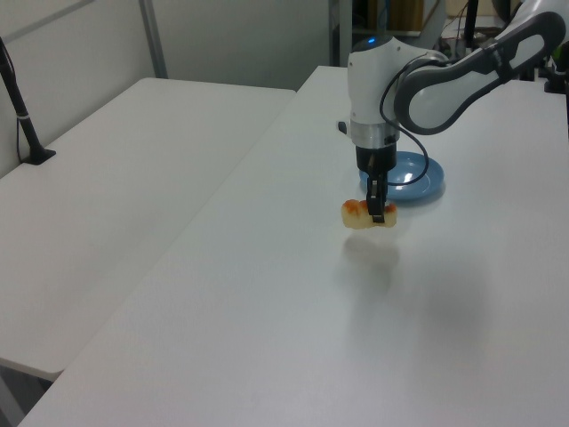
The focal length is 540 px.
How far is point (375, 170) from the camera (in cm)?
98.2
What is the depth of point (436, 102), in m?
0.80
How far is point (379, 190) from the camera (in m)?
1.01
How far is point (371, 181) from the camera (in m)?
1.00
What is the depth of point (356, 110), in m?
0.94
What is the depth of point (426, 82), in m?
0.80
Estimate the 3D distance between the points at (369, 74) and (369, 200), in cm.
23.1
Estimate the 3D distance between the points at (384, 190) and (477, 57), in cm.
31.5
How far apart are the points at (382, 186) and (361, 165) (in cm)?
6.2
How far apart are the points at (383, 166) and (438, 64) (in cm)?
20.8
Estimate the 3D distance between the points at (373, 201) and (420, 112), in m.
0.23
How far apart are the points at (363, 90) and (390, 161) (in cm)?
15.0
